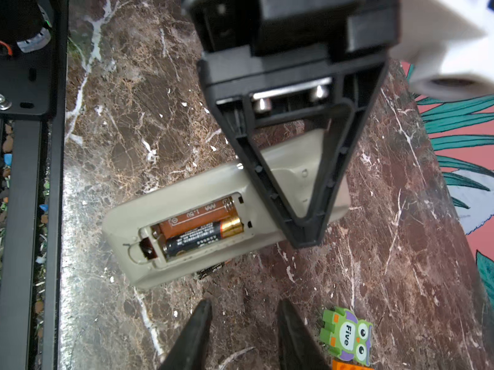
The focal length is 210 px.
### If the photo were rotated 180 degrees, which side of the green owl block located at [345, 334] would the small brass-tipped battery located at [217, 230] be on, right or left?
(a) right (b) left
(a) right

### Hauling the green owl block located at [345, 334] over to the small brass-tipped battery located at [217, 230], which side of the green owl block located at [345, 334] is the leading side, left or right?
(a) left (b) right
(a) left

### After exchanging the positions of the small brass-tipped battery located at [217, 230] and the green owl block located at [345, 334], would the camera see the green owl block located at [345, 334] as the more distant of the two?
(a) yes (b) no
(b) no

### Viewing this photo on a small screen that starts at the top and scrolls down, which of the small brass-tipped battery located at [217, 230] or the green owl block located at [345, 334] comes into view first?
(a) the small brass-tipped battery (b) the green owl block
(a) the small brass-tipped battery

